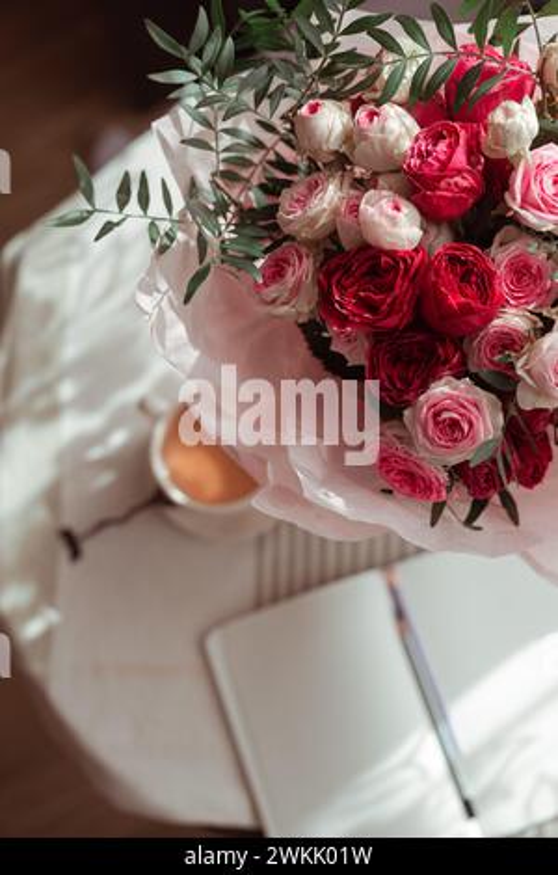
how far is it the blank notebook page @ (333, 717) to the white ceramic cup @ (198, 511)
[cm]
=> ~17.6 cm
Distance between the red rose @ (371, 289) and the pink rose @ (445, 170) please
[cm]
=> ~7.0 cm
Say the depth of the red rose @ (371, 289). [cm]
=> ~80.2 cm
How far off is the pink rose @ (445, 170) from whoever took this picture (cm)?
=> ~79.3 cm
